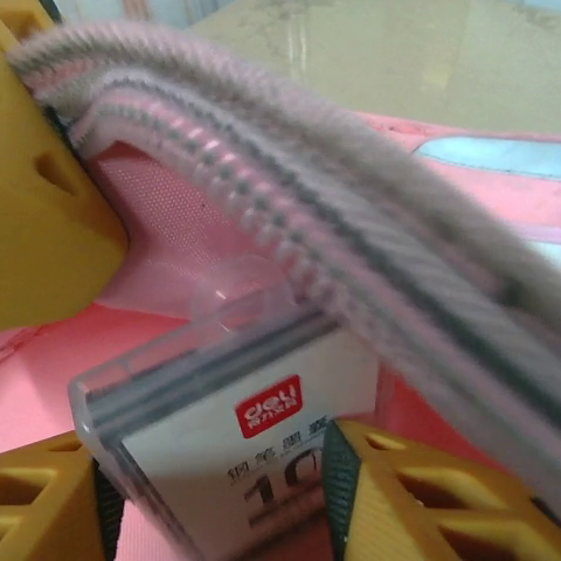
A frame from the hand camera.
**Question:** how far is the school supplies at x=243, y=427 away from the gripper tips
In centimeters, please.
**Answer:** 1.8

